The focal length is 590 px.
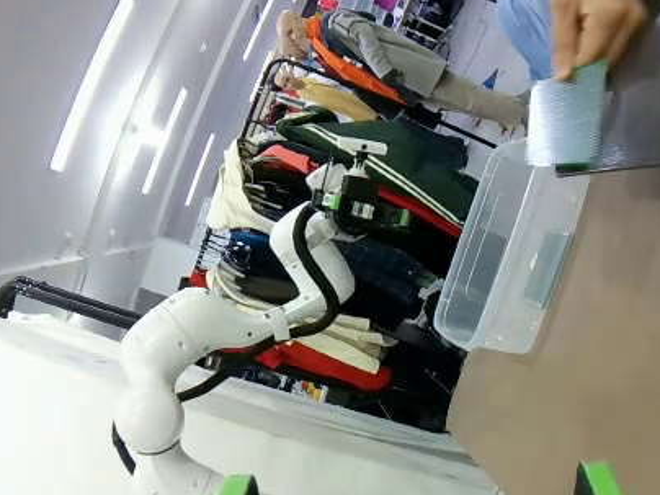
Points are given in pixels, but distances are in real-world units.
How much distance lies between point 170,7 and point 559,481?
14.139ft

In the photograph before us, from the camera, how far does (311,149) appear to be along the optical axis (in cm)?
197.3

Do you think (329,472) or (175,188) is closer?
(329,472)

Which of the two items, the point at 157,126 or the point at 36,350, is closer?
the point at 36,350

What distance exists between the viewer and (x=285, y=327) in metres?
0.96

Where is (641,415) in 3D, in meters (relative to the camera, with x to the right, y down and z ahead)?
(0.318, 0.169, 0.527)

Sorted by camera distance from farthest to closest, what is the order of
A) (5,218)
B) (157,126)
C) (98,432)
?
(157,126) > (5,218) > (98,432)

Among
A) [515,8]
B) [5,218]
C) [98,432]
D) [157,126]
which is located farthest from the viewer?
[157,126]

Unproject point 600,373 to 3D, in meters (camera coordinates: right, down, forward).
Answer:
(0.316, 0.145, 0.628)

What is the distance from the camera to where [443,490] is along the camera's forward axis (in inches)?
77.11

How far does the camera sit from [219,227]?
2083 mm

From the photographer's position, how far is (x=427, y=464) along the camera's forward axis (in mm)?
2041

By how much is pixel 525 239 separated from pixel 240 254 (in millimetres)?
1450

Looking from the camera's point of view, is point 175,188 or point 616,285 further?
point 175,188

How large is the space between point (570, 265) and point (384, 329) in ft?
4.40

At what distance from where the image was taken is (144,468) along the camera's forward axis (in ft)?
2.68

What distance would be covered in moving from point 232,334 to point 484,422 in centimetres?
42.5

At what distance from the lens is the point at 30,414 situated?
1.83 m

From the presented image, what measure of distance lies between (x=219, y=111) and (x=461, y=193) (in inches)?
231.10

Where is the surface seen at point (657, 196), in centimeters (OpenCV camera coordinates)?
(38.9, -6.9, 62.9)

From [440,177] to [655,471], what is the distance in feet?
5.04

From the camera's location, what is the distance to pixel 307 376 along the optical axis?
88.74 inches

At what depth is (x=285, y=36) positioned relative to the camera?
342.4 cm
